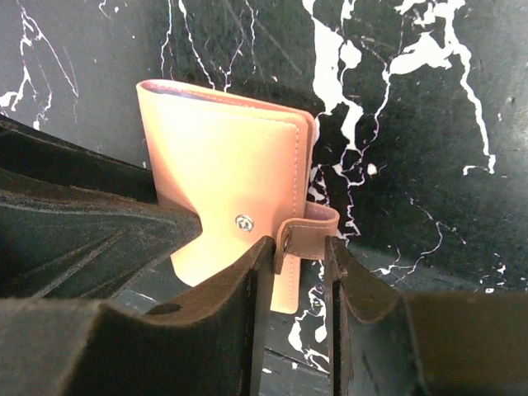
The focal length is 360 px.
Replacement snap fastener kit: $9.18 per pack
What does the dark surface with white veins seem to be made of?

Black marble, or something made to look like it

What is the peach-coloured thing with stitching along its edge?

It looks like a small wallet or card holder with a snap strap.

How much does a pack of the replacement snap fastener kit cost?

$9.18

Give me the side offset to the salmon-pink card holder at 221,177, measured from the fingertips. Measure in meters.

0.031 left

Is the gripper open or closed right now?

The gripper is closed, with its tips pinching a small strap.

